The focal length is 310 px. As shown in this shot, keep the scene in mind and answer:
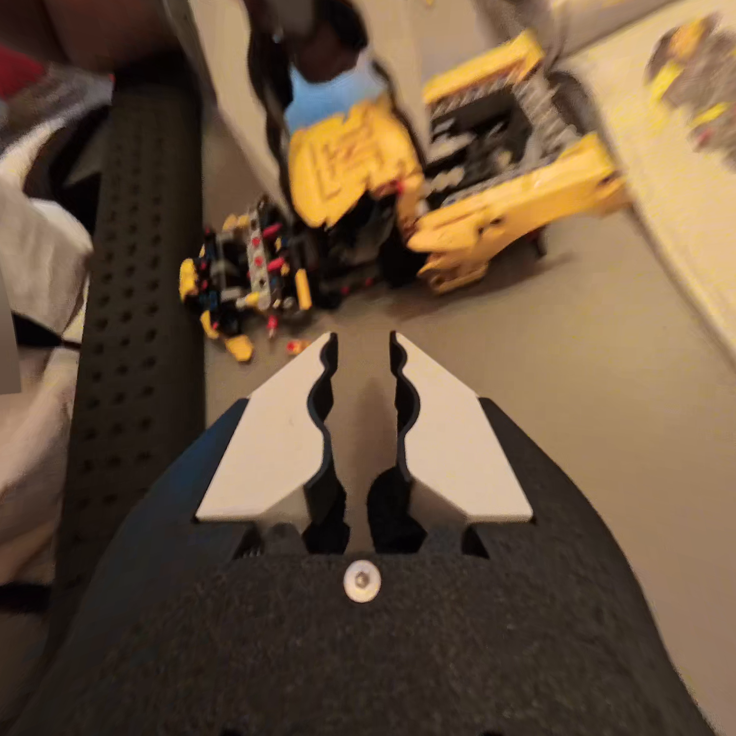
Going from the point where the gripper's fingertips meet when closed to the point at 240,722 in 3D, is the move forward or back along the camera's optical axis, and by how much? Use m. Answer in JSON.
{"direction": "back", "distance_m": 0.115}

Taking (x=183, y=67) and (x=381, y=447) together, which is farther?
(x=183, y=67)

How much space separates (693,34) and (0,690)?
612mm

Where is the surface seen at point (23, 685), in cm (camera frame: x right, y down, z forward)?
(-24.7, 22.8, 22.1)

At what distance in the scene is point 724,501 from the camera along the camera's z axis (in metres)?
0.132

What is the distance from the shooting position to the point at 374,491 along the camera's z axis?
170 millimetres

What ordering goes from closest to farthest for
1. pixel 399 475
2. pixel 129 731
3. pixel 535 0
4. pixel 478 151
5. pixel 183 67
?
1. pixel 129 731
2. pixel 399 475
3. pixel 478 151
4. pixel 535 0
5. pixel 183 67

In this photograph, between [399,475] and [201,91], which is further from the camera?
[201,91]

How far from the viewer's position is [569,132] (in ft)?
0.491

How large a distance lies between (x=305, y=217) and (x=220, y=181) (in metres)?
0.180

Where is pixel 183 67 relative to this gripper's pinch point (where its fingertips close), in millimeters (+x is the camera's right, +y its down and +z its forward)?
(-181, -282, 153)

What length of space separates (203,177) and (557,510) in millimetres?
352

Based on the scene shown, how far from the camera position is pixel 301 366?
0.357 ft

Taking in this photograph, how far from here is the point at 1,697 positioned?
0.224 metres

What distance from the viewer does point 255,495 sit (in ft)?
0.219

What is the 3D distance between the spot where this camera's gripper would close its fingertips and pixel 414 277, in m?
0.065

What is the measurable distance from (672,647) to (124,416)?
30.9 centimetres

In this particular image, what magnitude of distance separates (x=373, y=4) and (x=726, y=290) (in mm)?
210

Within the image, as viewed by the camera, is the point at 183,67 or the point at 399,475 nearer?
the point at 399,475

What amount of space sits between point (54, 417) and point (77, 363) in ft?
0.146

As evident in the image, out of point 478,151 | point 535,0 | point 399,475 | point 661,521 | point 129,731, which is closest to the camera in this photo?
point 129,731

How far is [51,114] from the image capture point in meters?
1.857

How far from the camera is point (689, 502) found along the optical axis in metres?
0.136

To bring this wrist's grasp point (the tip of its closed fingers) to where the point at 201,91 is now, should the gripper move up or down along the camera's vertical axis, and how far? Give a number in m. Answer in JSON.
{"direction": "up", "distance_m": 0.267}

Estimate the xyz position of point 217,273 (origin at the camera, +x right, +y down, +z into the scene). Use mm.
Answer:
(-102, -64, 208)

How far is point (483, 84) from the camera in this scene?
17.0 centimetres

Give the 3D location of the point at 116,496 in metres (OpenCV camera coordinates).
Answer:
(-0.157, 0.080, 0.193)
